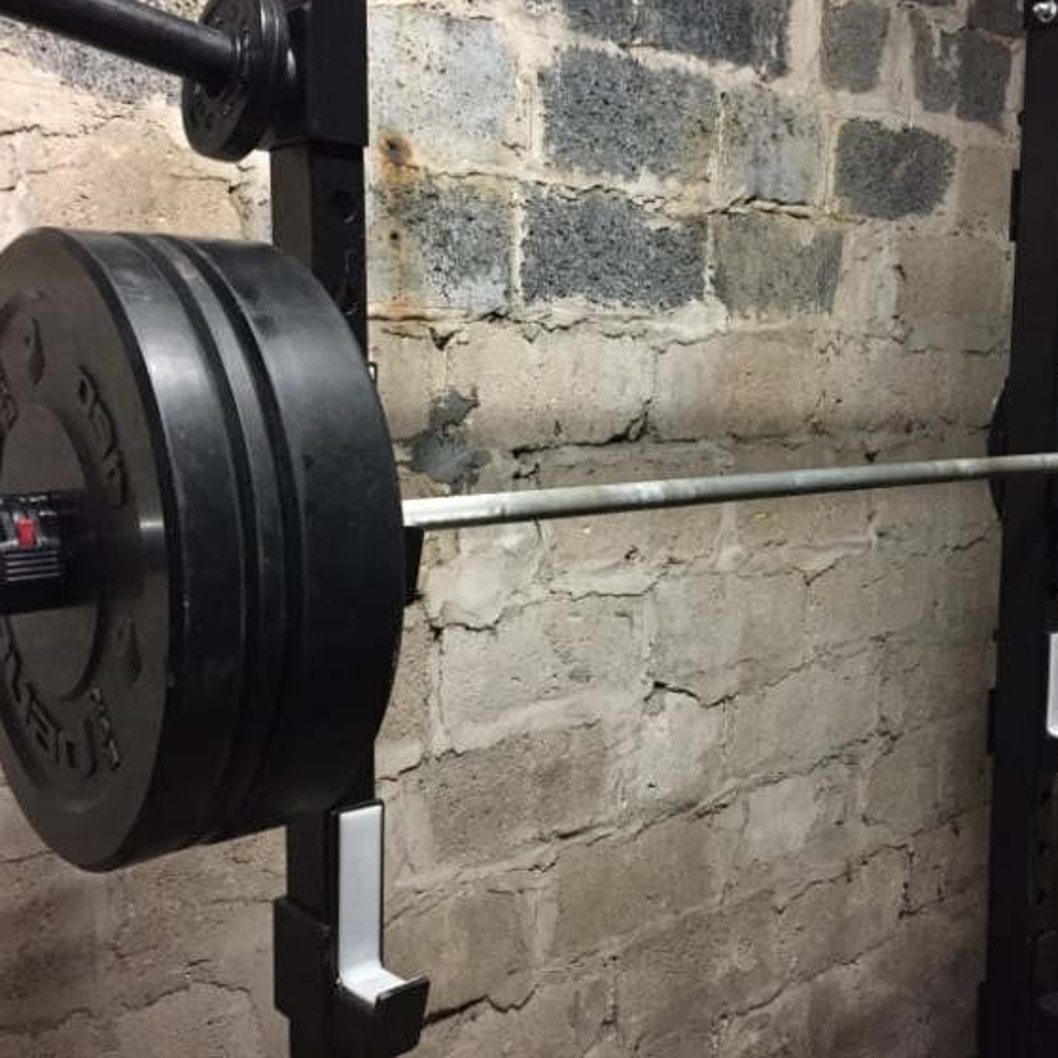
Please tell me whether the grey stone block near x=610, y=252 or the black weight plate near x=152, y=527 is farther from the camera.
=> The grey stone block
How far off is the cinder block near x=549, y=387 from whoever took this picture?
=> ~8.8ft
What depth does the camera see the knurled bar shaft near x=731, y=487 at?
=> ~7.2ft
